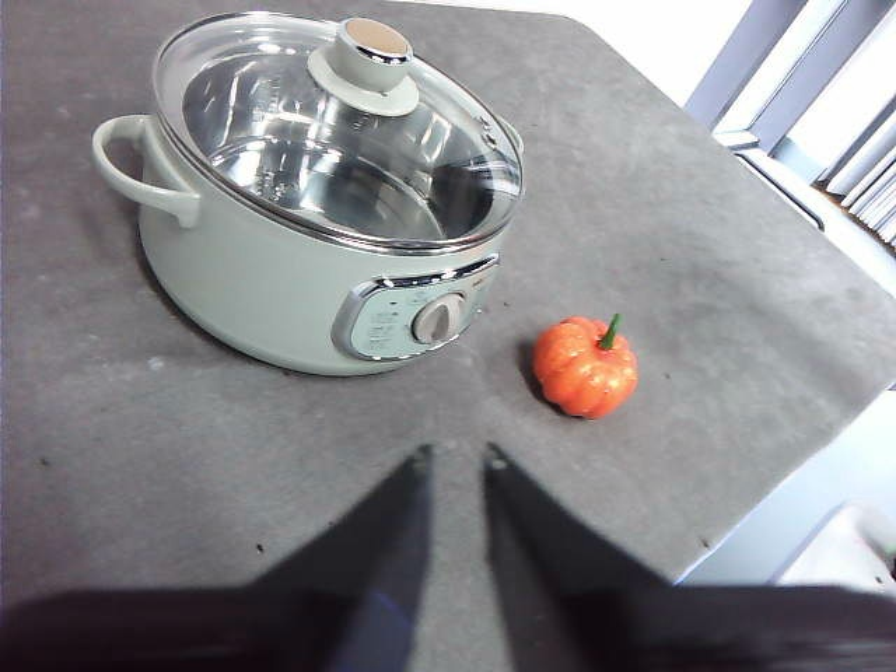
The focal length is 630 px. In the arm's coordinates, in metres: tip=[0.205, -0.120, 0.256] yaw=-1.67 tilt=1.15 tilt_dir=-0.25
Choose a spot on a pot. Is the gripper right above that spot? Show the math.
Pot: at (282, 268)
Going straight down, the gripper lands: below the image
Error right in the image ~ -0.055 m
Error up in the image ~ 0.201 m
Image right, in the arm's axes = (cos(yaw), sin(yaw)) = (cos(-1.67), sin(-1.67)) = (-0.099, -0.995)
Image up, in the arm's axes = (-sin(yaw), cos(yaw)) = (0.995, -0.099)
Move = error right * image right + error up * image up = -0.055 * (-0.099, -0.995) + 0.201 * (0.995, -0.099) = (0.205, 0.035) m
Target = tip + move = (0.205, -0.120) + (0.205, 0.035) = (0.410, -0.085) m
Distance to move = sqrt(0.205**2 + 0.035**2) = 0.208 m
Lined up (within 0.02 m)? 0.208 >= 0.02, so no
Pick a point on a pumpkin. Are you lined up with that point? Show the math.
Pumpkin: at (587, 367)
Going straight down, the gripper lands: below the image
Error right in the image ~ 0.174 m
Error up in the image ~ 0.246 m
Image right, in the arm's axes = (cos(yaw), sin(yaw)) = (cos(-1.67), sin(-1.67)) = (-0.099, -0.995)
Image up, in the arm's axes = (-sin(yaw), cos(yaw)) = (0.995, -0.099)
Move = error right * image right + error up * image up = 0.174 * (-0.099, -0.995) + 0.246 * (0.995, -0.099) = (0.228, -0.197) m
Target = tip + move = (0.205, -0.120) + (0.228, -0.197) = (0.433, -0.317) m
Distance to move = sqrt(0.228**2 + (-0.197)**2) = 0.301 m
Lined up (within 0.02 m)? 0.301 >= 0.02, so no
